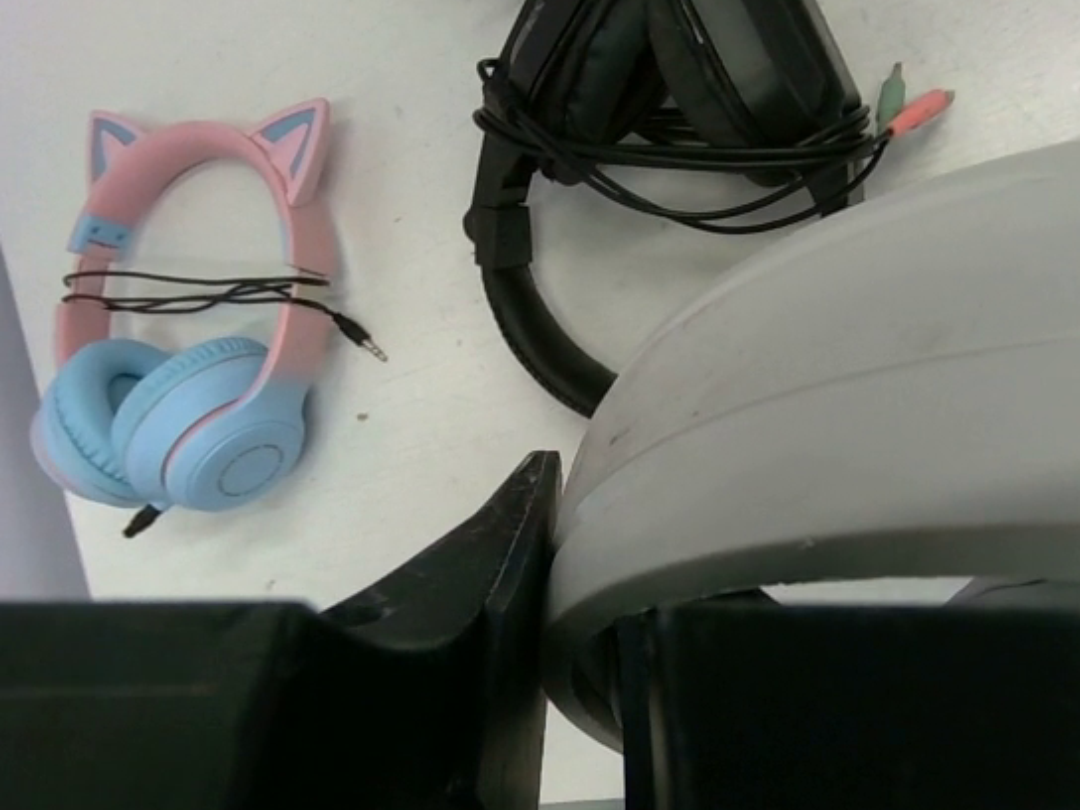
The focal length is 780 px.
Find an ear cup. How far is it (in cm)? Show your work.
Pixel: (94, 380)
Opposite edges: (82, 494), (108, 339)
Size in pixels = √((108 − 82)² + (494 − 339)²) = 157 px
Real size ≈ 7.9 cm
Distance = focal length × real size / size in pixels = 780 × 7.9 / 157 = 39.2 cm
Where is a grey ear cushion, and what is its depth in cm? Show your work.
Pixel: (685, 62)
Opposite edges: (663, 75), (708, 53)
Size in pixels = √((708 − 663)² + (75 − 53)²) = 50 px
Real size ≈ 1.6 cm
Distance = focal length × real size / size in pixels = 780 × 1.6 / 50 = 25.0 cm
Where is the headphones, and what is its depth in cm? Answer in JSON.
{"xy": [139, 427], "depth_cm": 35.1}
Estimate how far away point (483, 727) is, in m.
0.070
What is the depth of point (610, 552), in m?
0.082
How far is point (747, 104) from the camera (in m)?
0.245
